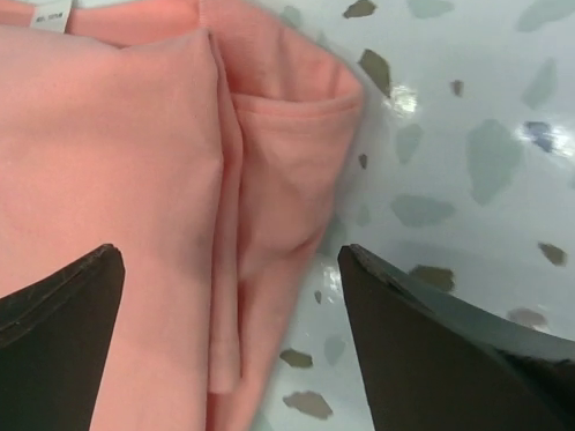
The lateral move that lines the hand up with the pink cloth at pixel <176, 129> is 0.7 inches left.
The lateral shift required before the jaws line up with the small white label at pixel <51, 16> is 3.3 inches left.
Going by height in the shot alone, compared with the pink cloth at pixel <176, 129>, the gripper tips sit lower.
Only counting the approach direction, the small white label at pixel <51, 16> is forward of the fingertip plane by 4.7 inches.
